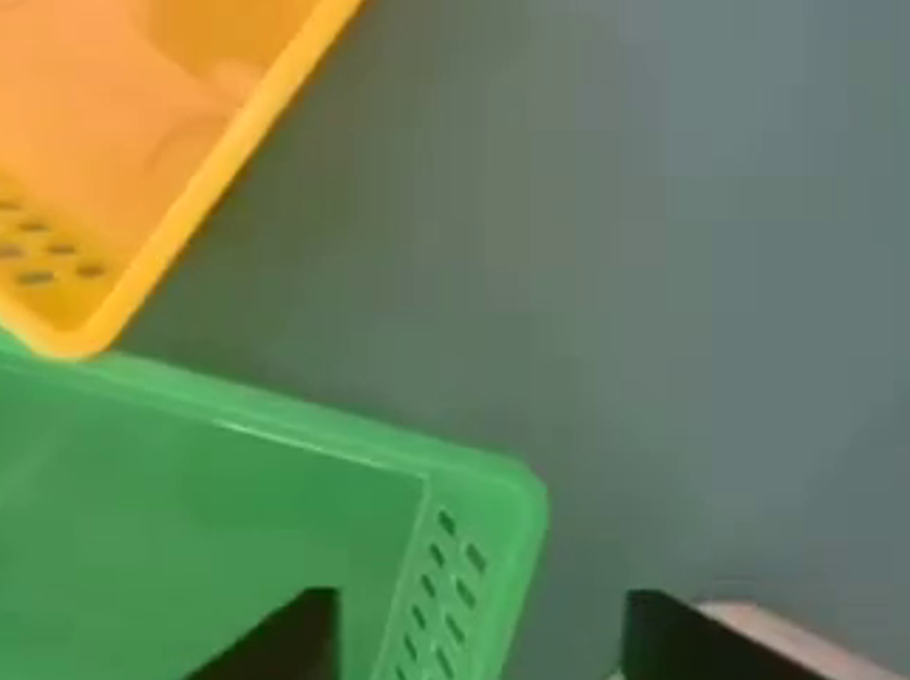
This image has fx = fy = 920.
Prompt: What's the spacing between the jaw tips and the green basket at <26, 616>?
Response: 15.3 cm.

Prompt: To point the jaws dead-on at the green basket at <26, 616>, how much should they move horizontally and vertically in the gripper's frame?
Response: Left 10.2 cm; down 5.5 cm.

